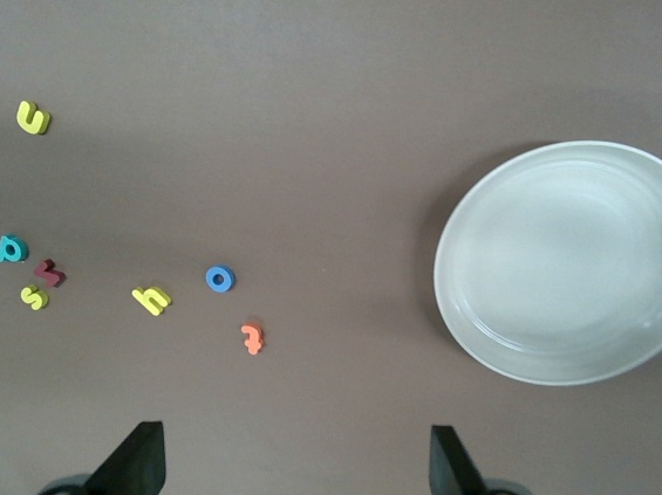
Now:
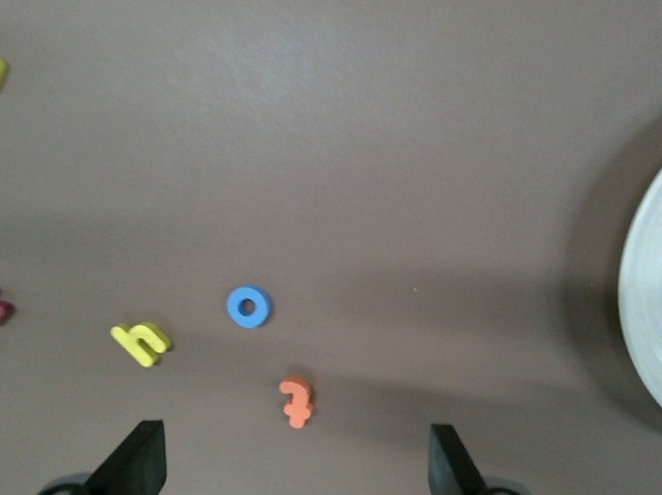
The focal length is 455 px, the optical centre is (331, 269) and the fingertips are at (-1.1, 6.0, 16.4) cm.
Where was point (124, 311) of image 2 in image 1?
[139, 280]
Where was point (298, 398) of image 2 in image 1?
[253, 336]
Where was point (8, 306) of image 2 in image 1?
[62, 274]
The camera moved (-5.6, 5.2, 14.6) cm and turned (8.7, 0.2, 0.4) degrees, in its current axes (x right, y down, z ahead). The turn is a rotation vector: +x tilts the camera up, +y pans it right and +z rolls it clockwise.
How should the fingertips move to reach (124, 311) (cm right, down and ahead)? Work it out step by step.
Match in image 1: (139, 280)
Lens distortion: small
Without the rotation = (139, 280) rotated by (-8.7, -0.2, -0.4) degrees = (134, 351)
Disparity in y = 351 - 311 = 40 px
Pixels from centre = 351 - 269 = 82 px
Depth = (focal length * move down - pixels from centre * move ahead) / disparity = (455 * 5.2 - 82 * 14.6) / 40 = (2366 - 1197.2) / 40 = 1168.8 / 40 = 29.2 cm
Right of the camera = (x - centre x) * depth / focal length = (124 - 331) * 29.2 / 455 = -13.3 cm
Down from the camera = (y - centre y) * depth / focal length = (311 - 269) * 29.2 / 455 = 2.7 cm
Offset = (right, down, depth) - fingertips = (-13.3, 2.7, 29.2) - (-1.1, 6.0, 16.4) = (-12.2, -3.3, 12.8) cm
Between the fingers? no
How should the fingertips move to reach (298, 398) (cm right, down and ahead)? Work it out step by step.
Match in image 1: (253, 336)
Lens distortion: small
Without the rotation = (253, 336) rotated by (-8.7, -0.2, -0.4) degrees = (249, 409)
Disparity in x = 249 - 298 = -49 px
Pixels from centre = 249 - 331 = -82 px
Depth = (focal length * move right - pixels from centre * move ahead) / disparity = (455 * (-5.6) - (-82) * 14.6) / (-49) = (-2548 - (-1197.2)) / (-49) = -1350.8 / (-49) = 27.6 cm
Right of the camera = (x - centre x) * depth / focal length = (298 - 331) * 27.6 / 455 = -2.0 cm
Down from the camera = (y - centre y) * depth / focal length = (398 - 269) * 27.6 / 455 = 7.8 cm
Offset = (right, down, depth) - fingertips = (-2.0, 7.8, 27.6) - (-1.1, 6.0, 16.4) = (-0.9, 1.8, 11.2) cm
Between the fingers? no
